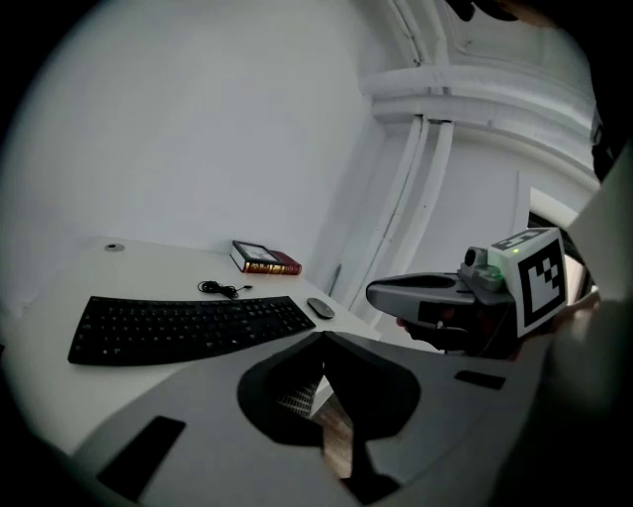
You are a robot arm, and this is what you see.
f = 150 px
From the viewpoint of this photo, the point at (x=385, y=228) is 80.3 centimeters away.
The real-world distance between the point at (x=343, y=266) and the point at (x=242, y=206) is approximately 86.7 centimeters.
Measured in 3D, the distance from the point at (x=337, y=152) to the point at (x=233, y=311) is 92.4 centimeters.
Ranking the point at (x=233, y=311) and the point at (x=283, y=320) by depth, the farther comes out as the point at (x=283, y=320).
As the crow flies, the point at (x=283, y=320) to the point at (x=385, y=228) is 74.0 centimeters.
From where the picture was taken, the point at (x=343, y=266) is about 118.9 centimeters away.
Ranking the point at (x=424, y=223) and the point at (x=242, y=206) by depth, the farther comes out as the point at (x=424, y=223).
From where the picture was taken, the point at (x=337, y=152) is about 77.3 centimeters away.
